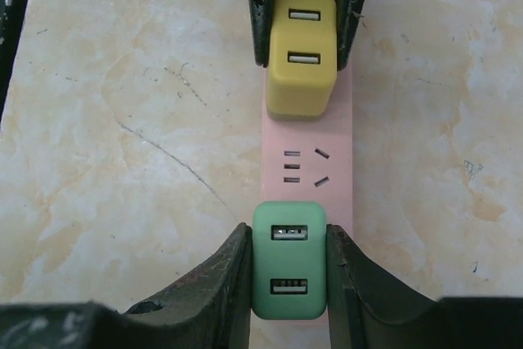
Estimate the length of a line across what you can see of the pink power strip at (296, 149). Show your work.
Real size ≈ 4.3 cm
Edge pixels: (261, 149), (351, 149)
Size in pixels = 351 - 261 = 90 px
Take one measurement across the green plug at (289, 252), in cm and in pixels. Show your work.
Real size ≈ 3.9 cm
Edge pixels: (289, 201), (289, 318)
Size in pixels = 318 - 201 = 117 px
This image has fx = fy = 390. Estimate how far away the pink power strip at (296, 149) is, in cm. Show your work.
Distance from the camera = focal length × real size / size in pixels = 390 × 4.3 / 90 = 18.6 cm
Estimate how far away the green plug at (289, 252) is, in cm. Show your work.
Distance from the camera = focal length × real size / size in pixels = 390 × 3.9 / 117 = 13.0 cm
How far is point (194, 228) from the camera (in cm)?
21.1
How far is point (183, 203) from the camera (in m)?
0.212
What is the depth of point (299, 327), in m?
0.209
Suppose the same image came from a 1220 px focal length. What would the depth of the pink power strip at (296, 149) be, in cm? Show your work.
Distance from the camera = focal length × real size / size in pixels = 1220 × 4.3 / 90 = 58.3 cm
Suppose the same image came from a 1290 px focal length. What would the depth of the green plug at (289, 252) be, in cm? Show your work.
Distance from the camera = focal length × real size / size in pixels = 1290 × 3.9 / 117 = 43.0 cm
